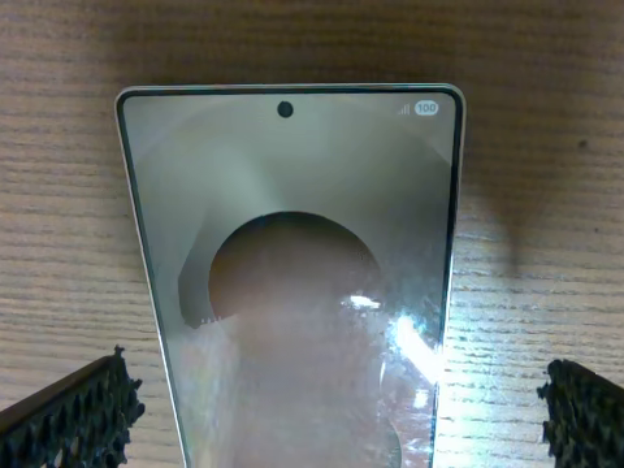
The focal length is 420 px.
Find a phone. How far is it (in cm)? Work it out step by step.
Location: (295, 177)
Edge pixels: (147, 276), (449, 276)
Size in pixels = 449 - 147 = 302 px
Actual size ≈ 7.6 cm
Distance from the camera = focal length · actual size / size in pixels = 420 · 7.6 / 302 = 10.6 cm
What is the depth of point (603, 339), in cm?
12.1
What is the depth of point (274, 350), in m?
0.114
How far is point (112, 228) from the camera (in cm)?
11.2
